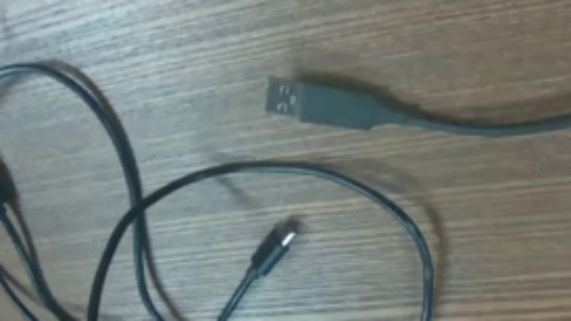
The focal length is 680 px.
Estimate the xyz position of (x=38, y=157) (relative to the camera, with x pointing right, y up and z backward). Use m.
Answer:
(-0.101, 0.001, -0.284)

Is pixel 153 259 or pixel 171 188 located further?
pixel 153 259

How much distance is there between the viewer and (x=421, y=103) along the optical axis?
230mm

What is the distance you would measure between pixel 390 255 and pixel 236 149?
7.0cm

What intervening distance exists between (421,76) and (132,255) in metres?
0.141

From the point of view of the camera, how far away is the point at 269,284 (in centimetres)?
26.9

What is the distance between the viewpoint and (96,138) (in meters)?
0.272

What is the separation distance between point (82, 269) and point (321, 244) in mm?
110

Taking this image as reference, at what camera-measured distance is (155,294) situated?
28.7 cm

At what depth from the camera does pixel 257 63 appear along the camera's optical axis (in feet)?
0.799

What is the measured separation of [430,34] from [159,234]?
133 mm

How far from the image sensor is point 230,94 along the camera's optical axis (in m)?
0.250

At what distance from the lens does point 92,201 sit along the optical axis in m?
0.282

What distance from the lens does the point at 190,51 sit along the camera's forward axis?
0.819 feet

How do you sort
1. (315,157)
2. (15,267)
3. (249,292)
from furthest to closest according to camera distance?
(15,267) → (249,292) → (315,157)

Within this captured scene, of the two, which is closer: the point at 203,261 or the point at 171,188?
the point at 171,188

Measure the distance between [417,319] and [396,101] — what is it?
85mm

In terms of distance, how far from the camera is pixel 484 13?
0.708 ft

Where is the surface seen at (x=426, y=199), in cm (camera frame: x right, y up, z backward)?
(5.0, -1.4, -23.9)

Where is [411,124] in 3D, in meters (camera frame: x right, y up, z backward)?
(0.043, 0.012, -0.231)

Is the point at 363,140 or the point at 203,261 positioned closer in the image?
the point at 363,140

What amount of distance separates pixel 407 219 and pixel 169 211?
0.095m

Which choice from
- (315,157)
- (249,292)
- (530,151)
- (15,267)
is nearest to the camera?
(530,151)
